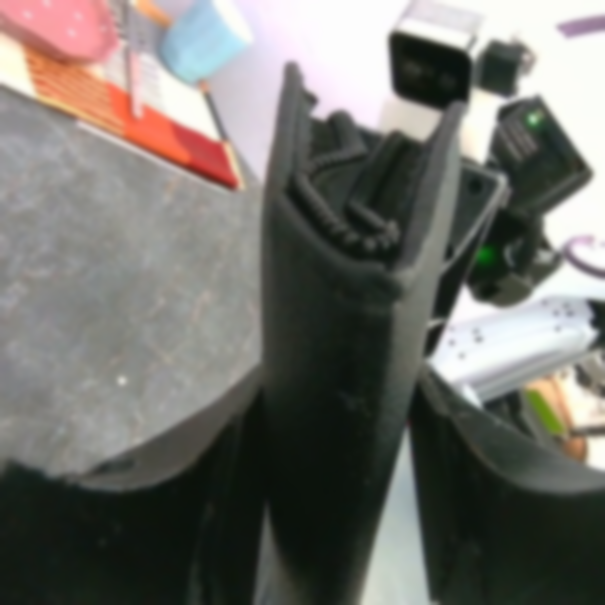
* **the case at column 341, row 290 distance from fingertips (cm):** 8.1
